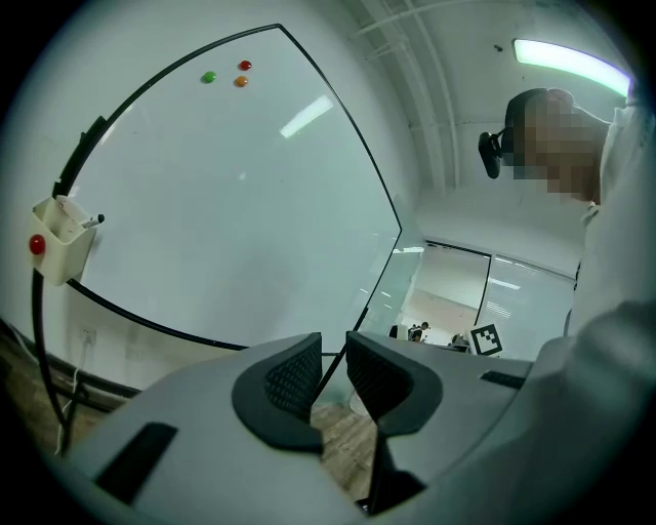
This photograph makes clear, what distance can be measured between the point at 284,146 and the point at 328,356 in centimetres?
93.7

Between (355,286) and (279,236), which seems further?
(355,286)

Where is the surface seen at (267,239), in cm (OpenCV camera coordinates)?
(-16.8, -5.5, 39.6)

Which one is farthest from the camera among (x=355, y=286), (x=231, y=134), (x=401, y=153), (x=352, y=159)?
(x=401, y=153)

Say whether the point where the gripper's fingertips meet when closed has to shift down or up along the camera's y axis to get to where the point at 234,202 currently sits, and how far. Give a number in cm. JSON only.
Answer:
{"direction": "up", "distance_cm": 18.8}

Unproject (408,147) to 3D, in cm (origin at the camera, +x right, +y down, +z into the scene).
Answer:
(106.7, -153.5, 169.1)

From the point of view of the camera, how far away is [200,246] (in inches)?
11.22

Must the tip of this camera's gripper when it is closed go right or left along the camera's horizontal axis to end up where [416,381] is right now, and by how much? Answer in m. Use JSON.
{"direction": "right", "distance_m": 0.028}

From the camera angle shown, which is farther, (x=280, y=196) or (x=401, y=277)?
(x=401, y=277)

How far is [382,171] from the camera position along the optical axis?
1.352m

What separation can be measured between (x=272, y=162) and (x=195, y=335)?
490 mm

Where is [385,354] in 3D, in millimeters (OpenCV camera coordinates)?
(30, 51, 73)

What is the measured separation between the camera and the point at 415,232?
68.58 inches

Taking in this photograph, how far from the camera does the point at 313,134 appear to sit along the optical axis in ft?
1.314

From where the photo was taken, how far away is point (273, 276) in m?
0.432

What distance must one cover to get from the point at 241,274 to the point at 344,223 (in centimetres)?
40.9

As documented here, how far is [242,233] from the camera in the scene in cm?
34.7

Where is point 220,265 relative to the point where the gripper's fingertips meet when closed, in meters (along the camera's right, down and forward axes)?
(-0.268, -0.041, 0.216)

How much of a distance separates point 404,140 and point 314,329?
2.302 meters

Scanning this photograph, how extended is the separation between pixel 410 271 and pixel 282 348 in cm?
198.5

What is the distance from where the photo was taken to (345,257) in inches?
25.50

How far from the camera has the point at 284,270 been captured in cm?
45.5

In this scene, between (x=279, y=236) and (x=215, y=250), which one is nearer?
(x=215, y=250)

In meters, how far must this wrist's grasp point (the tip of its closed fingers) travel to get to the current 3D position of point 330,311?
0.580

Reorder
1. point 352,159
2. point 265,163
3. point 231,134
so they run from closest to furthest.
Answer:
point 231,134, point 265,163, point 352,159

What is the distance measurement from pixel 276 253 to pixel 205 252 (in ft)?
0.601

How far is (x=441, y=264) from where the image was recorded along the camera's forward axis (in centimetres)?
327.2
